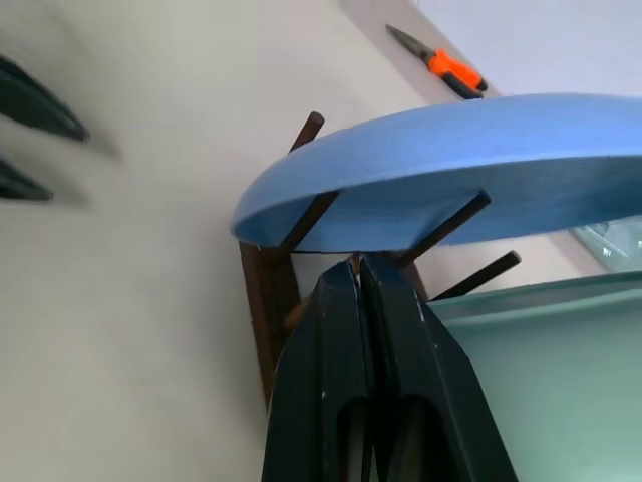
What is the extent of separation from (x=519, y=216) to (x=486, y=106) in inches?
6.00

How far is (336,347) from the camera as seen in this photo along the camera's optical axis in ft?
0.21

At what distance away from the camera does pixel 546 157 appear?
0.10m

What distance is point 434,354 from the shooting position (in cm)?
6.2

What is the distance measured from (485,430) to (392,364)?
16 millimetres

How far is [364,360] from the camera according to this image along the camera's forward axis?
0.06 meters

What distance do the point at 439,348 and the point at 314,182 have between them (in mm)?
58

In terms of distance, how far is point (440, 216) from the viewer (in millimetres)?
214

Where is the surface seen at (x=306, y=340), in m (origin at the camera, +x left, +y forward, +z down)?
(0.002, 0.068, 0.017)

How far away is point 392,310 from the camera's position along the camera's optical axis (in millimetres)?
69

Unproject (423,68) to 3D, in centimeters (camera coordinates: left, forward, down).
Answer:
(-15.2, 55.2, -23.9)

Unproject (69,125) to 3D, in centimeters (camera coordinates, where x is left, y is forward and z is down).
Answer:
(11.8, 18.8, -5.5)

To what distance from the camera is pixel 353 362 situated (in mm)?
61

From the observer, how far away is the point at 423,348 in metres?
0.06

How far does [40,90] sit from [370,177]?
175mm

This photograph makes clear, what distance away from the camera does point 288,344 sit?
6.8cm
